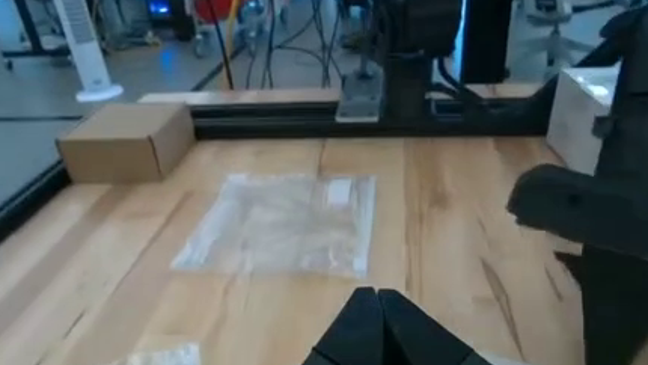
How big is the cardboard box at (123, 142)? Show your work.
Real size ≈ 14.1 cm
Edge pixels: (58, 142), (193, 142)
Apparent size = 193 − 58 = 135 px
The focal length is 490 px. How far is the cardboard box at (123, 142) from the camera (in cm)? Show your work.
Depth = focal length × real size / apparent size = 490 × 14.1 / 135 = 51.2 cm
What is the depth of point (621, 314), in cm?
24.7
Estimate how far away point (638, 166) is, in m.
0.24
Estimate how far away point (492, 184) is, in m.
0.47
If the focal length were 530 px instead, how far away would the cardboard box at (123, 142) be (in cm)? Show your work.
Depth = focal length × real size / apparent size = 530 × 14.1 / 135 = 55.4 cm
